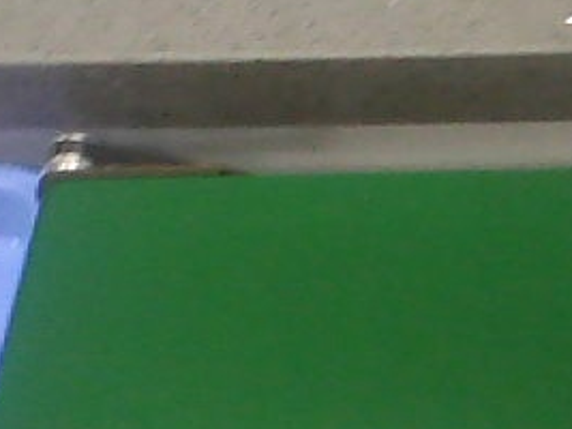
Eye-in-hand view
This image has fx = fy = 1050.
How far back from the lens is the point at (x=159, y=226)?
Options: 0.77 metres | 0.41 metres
0.41 metres
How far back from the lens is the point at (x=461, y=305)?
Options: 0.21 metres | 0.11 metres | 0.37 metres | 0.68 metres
0.37 metres
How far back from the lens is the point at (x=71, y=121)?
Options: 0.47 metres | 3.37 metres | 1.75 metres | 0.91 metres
0.47 metres
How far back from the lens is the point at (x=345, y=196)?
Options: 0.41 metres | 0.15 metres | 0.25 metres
0.41 metres
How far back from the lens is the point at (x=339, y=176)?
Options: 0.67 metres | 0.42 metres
0.42 metres
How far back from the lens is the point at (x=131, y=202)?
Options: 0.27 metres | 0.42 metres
0.42 metres
